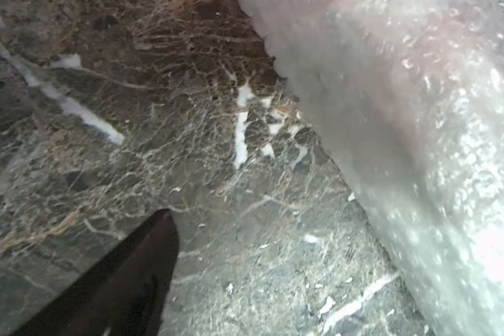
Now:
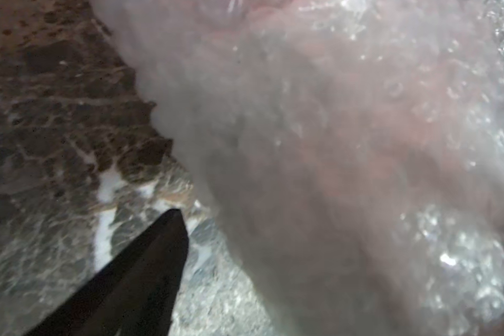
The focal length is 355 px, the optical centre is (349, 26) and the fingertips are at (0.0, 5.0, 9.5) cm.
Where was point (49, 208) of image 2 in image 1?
[209, 106]
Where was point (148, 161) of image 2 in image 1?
[267, 83]
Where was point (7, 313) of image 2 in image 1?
[185, 170]
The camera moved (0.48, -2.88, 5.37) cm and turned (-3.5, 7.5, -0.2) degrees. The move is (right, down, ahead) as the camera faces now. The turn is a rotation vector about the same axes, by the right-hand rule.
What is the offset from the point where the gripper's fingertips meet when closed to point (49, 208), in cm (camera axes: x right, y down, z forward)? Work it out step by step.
In image 1: (209, 106)
Lens distortion: small
Without the rotation = (209, 106) rotated by (3.5, -7.5, 0.2) degrees = (154, 87)
Shift in y = 87 - 208 = -121 px
Pixels from centre = 87 - 26 = 61 px
Depth = (focal length * move down - pixels from centre * move ahead) / shift = (355 * (-2.88) - 61 * 5.37) / (-121) = (-1022.4 - 327.57) / (-121) = -1349.97 / (-121) = 11.2 cm
Right of the camera ≈ -9.5 cm
Down from the camera ≈ 5.4 cm
From the fingertips = (right, down, depth) - fingertips = (-9.5, 5.4, 11.2) - (0.0, 5.0, 9.5) = (-9.5, 0.4, 1.7) cm
Would the fingertips close on that exact spot? no
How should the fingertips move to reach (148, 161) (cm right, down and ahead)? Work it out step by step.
In image 1: (267, 83)
Lens distortion: small
Without the rotation = (267, 83) rotated by (3.5, -7.5, 0.2) degrees = (217, 62)
Shift in y = 62 - 161 = -99 px
Pixels from centre = 62 - 26 = 36 px
Depth = (focal length * move down - pixels from centre * move ahead) / shift = (355 * (-2.88) - 36 * 5.37) / (-99) = (-1022.4 - 193.32) / (-99) = -1215.72 / (-99) = 12.3 cm
Right of the camera ≈ -7.0 cm
Down from the camera ≈ 4.4 cm
From the fingertips = (right, down, depth) - fingertips = (-7.0, 4.4, 12.3) - (0.0, 5.0, 9.5) = (-7.0, -0.6, 2.8) cm
Would the fingertips close on that exact spot? no
